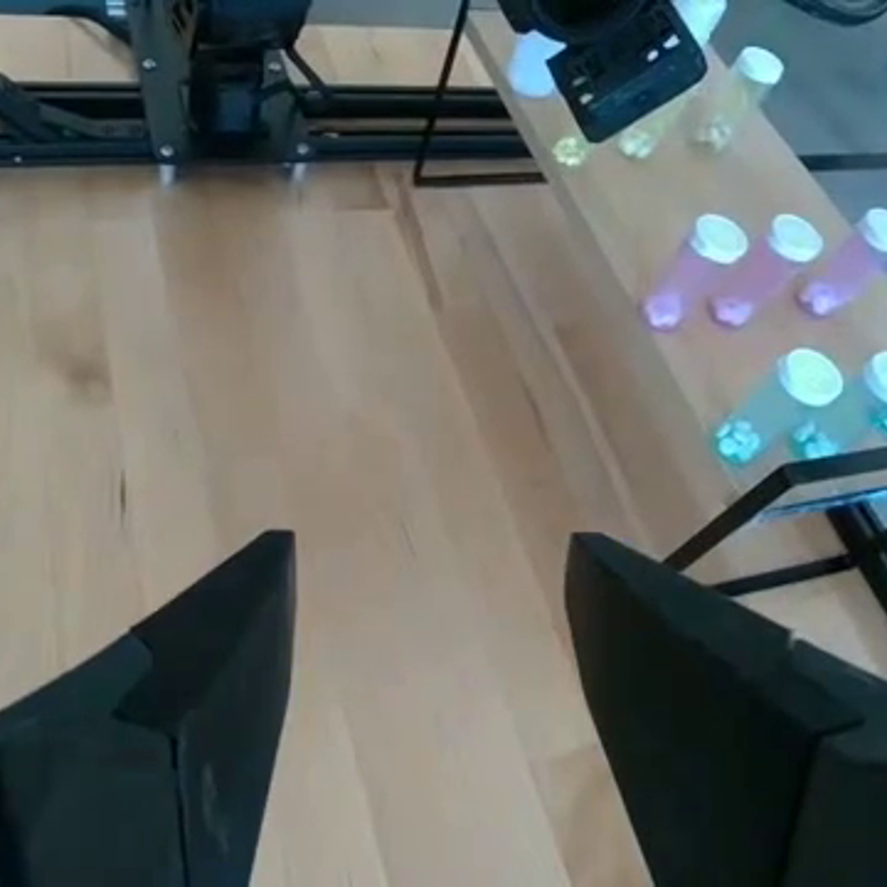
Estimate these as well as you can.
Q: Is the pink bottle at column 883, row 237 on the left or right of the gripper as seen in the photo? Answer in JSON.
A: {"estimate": "right"}
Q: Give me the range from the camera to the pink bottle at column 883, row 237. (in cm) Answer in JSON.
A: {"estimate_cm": 41.8}
